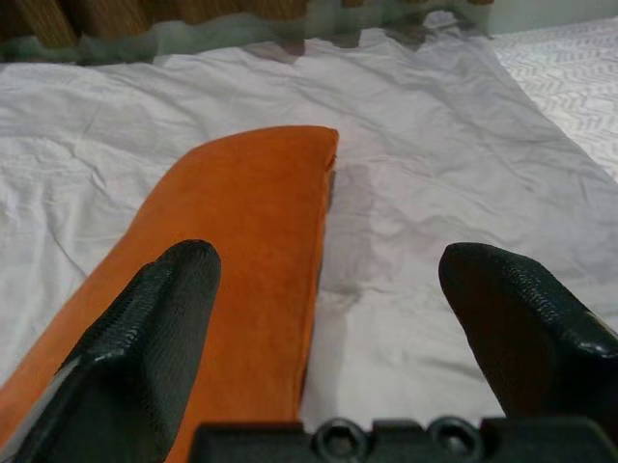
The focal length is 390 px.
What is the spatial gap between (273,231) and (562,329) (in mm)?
255

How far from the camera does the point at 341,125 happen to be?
640 millimetres

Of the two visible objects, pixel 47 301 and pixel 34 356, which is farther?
pixel 47 301

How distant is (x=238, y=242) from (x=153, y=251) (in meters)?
0.07

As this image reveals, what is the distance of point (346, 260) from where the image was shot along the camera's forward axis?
423 millimetres

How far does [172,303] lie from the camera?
0.233ft

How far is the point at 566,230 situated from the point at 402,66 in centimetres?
49.2

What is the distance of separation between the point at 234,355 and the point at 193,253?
0.15 metres

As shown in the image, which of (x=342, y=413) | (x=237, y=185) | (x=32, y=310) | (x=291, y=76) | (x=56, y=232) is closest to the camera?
(x=342, y=413)

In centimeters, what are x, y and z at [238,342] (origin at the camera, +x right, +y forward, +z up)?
(-4.1, 23.2, -6.8)

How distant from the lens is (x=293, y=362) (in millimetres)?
242

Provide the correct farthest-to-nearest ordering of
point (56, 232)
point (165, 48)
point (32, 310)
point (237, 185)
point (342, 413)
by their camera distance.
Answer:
1. point (165, 48)
2. point (56, 232)
3. point (32, 310)
4. point (237, 185)
5. point (342, 413)

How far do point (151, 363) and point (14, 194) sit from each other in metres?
0.67

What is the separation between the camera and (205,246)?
0.10 meters

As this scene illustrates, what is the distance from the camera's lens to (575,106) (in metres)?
0.64

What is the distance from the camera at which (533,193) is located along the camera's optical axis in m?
0.47

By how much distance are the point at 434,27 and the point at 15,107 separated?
0.92 m

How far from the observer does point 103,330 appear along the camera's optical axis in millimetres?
63

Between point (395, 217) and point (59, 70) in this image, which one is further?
point (59, 70)

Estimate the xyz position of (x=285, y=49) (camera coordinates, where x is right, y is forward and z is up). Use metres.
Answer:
(-0.050, 0.878, 0.404)

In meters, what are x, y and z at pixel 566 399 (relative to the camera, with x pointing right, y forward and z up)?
(0.042, 0.063, -0.028)

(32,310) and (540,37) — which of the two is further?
(540,37)

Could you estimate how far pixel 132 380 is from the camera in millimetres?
60
